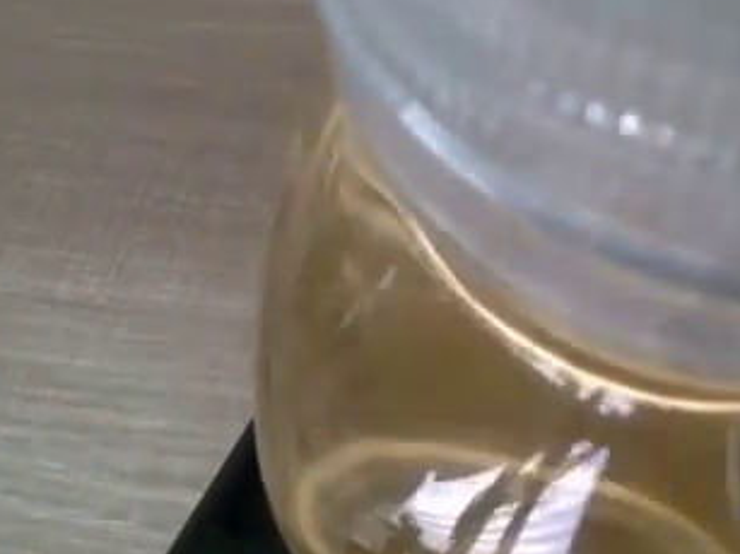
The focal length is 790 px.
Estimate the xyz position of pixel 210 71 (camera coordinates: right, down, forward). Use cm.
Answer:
(-4.7, -6.3, 26.2)

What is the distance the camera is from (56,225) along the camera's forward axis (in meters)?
0.241

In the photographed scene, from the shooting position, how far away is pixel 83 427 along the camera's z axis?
0.687 feet

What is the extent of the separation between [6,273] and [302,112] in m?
0.093

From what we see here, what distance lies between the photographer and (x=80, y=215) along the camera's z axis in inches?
9.50

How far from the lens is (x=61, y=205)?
24.4 cm

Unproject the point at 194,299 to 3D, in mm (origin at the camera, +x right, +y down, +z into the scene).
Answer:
(-46, 7, 223)

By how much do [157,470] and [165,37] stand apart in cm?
14.3

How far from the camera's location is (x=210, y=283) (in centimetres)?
22.5

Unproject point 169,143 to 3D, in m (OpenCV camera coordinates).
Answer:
(-0.057, -0.039, 0.250)

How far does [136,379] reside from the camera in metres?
0.214

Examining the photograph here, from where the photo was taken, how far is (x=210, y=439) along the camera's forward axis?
7.99 inches

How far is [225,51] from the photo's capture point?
265 mm

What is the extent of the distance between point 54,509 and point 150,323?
0.051m

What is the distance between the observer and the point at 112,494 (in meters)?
0.200

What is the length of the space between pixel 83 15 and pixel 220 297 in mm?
118
